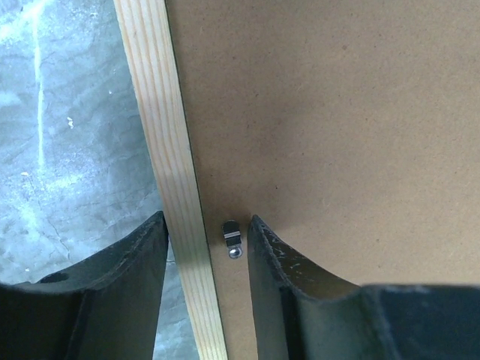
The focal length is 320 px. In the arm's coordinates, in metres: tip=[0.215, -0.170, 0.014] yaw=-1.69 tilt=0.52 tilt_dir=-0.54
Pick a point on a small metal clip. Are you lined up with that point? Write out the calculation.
Small metal clip: pixel (232, 244)
Where the gripper would land: (207, 218)
Offset right in the image ≈ 0.000 m
Offset up in the image ≈ 0.016 m (measured in the arm's xy plane; from this camera angle, the point appears below the landing spot)
Image right, in the arm's axes = (cos(yaw), sin(yaw)) = (cos(-1.69), sin(-1.69)) = (-0.119, -0.993)
Image up, in the arm's axes = (-sin(yaw), cos(yaw)) = (0.993, -0.119)
Move = offset right · image right + offset up · image up = 0.000 · (-0.119, -0.993) + 0.016 · (0.993, -0.119) = (0.016, -0.002) m
Goal = tip + move = (0.215, -0.170) + (0.016, -0.002) = (0.231, -0.172) m
Distance to move = √(0.016² + (-0.002)²) = 0.016 m
Lined up (within 0.02 m)? 0.016 < 0.02, so yes
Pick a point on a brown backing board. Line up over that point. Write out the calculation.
Brown backing board: pixel (362, 101)
Where the gripper would land: (207, 218)
Offset right in the image ≈ 0.067 m
Offset up in the image ≈ 0.052 m
Image right, in the arm's axes = (cos(yaw), sin(yaw)) = (cos(-1.69), sin(-1.69)) = (-0.119, -0.993)
Image up, in the arm's axes = (-sin(yaw), cos(yaw)) = (0.993, -0.119)
Move = offset right · image right + offset up · image up = 0.067 · (-0.119, -0.993) + 0.052 · (0.993, -0.119) = (0.044, -0.073) m
Goal = tip + move = (0.215, -0.170) + (0.044, -0.073) = (0.259, -0.243) m
Distance to move = √(0.044² + (-0.073)²) = 0.085 m
Already lined up (within 0.02 m)? 0.085 ≥ 0.02, so no
